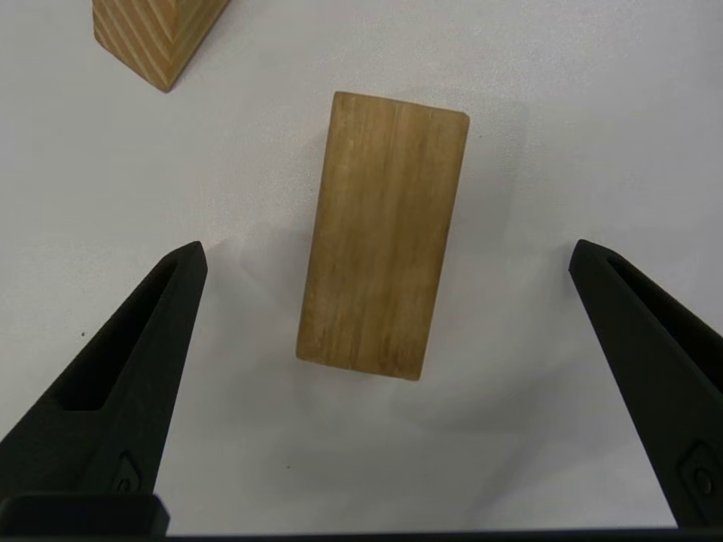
Query: Is it more than 7cm from the camera to pixel (453, 195)? Answer yes or no.
Result: Yes.
Query: Is it more than 20cm from the camera to the arched block located at (382, 234)? Answer yes or no.
Result: No.
Query: Is it more than 7cm from the camera to pixel (607, 57)? Answer yes or no.
Result: Yes.
Query: Is it more than 31cm from the camera to pixel (1, 379)? Answer yes or no.
Result: No.
Query: Is it more than 20cm from the camera to pixel (611, 409)? Answer yes or no.
Result: No.
Query: Is it more than 9.8cm from the camera to pixel (46, 266)? Answer yes or no.
Result: Yes.
Query: How far into the scene is pixel (28, 120), counting from the camera?
Result: That's 13.5cm.
